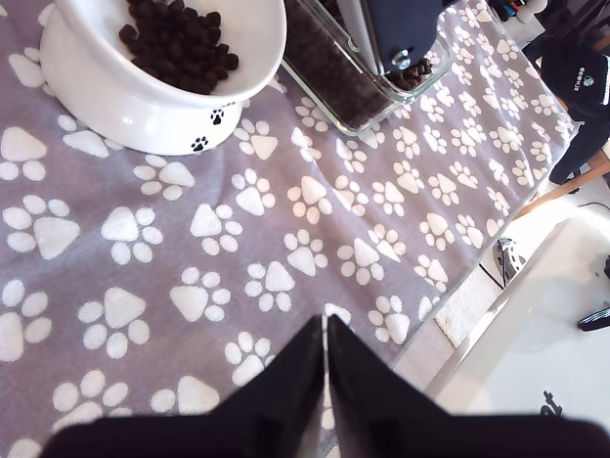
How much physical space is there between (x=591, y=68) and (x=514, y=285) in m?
1.46

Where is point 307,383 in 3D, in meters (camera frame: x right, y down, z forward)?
(0.001, 0.033, 0.095)

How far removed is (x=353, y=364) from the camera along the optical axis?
0.322ft

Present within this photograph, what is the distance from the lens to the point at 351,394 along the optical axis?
0.09m

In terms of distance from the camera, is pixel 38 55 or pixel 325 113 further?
pixel 325 113

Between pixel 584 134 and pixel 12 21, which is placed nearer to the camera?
pixel 12 21

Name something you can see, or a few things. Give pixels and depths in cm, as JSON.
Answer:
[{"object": "table", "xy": [186, 275], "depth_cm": 23.8}]

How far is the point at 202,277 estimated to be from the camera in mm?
242

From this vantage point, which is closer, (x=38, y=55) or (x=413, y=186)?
(x=38, y=55)

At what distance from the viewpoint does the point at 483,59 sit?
0.56m

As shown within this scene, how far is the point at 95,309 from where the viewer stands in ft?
0.68

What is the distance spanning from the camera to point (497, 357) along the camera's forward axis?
32.5cm

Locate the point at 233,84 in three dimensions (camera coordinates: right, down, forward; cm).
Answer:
(-4.1, -8.3, 25.7)

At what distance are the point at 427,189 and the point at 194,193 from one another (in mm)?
211

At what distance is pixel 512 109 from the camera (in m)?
0.54

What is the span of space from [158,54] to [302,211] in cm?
12.6

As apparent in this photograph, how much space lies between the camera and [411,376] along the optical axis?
48.97 inches
